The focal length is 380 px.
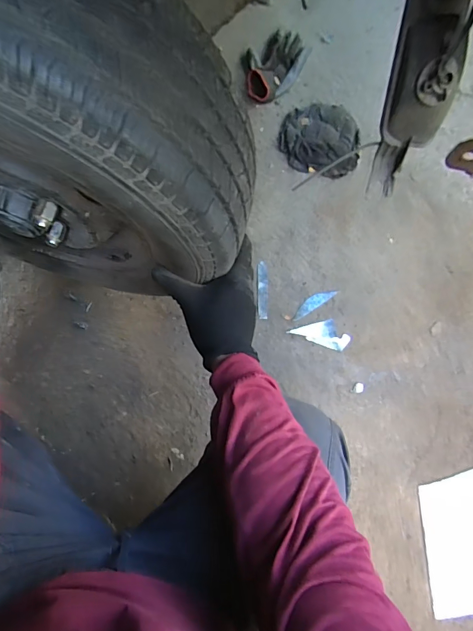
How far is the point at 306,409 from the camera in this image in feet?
1.580

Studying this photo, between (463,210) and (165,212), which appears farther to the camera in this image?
(463,210)

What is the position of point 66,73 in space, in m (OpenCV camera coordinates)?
(-0.110, -0.149, 0.259)

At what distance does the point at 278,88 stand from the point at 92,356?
0.761 m

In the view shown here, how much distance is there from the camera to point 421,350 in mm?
857

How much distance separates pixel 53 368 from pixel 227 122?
66.7cm

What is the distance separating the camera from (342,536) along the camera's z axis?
0.323 m

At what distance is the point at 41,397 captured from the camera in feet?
2.589

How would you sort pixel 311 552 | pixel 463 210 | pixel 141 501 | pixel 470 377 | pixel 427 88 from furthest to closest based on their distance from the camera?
pixel 463 210, pixel 470 377, pixel 141 501, pixel 427 88, pixel 311 552

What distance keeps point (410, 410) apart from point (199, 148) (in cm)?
71.4

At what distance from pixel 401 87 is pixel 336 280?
484 mm

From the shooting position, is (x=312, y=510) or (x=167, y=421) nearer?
(x=312, y=510)

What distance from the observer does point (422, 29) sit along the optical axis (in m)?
0.422

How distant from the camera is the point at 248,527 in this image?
348 millimetres

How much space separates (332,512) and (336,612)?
8.7cm

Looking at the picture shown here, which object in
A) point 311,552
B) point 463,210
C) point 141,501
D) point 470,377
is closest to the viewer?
point 311,552

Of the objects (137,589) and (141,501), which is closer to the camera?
(137,589)

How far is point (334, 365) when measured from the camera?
84.2 centimetres

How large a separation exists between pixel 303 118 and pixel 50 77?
822mm

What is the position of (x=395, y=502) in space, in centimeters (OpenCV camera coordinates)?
(32.4, 39.1, 77.8)

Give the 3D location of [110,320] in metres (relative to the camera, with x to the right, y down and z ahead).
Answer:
(-0.290, 0.018, 0.854)

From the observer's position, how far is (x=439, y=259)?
35.79 inches

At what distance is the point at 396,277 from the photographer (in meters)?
0.898
